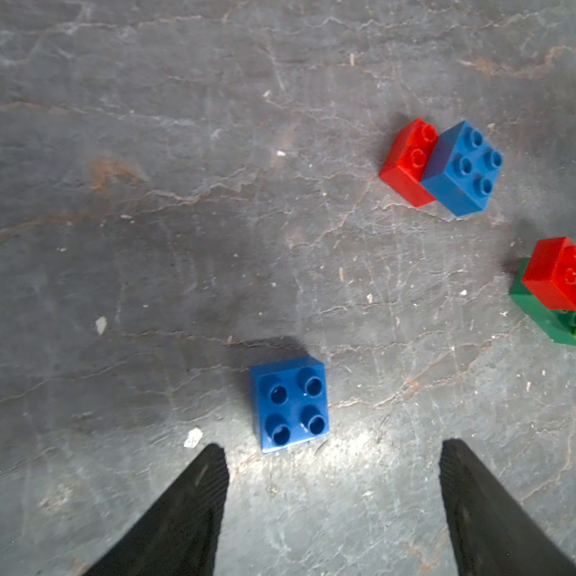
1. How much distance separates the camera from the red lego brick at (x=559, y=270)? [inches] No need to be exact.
8 inches.
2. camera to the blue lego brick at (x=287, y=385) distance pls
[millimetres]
141 millimetres.
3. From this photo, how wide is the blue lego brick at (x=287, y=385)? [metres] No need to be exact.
0.03 metres.
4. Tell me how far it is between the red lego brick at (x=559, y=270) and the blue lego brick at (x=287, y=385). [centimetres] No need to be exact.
17 centimetres.
